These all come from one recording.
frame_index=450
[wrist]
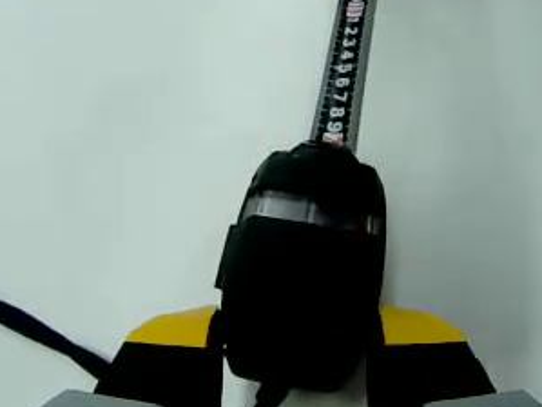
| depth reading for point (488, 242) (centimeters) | 18.3 |
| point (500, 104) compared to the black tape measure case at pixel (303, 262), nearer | black tape measure case at pixel (303, 262) |
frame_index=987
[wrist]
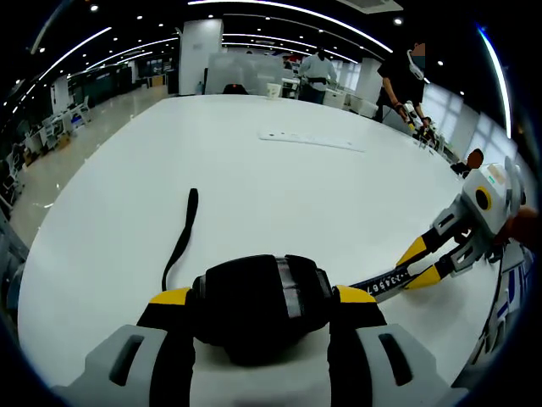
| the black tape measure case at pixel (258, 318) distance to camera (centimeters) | 6.8 |
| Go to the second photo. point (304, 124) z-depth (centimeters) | 53.0 |
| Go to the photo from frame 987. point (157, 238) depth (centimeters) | 17.8 |
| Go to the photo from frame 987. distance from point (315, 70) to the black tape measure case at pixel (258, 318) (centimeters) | 322.4 |
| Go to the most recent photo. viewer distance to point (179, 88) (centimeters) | 402.9 |
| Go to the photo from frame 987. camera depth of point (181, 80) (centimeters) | 387.0 |
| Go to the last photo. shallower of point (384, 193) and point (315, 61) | point (384, 193) |
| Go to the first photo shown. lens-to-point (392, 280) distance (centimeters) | 18.1 |
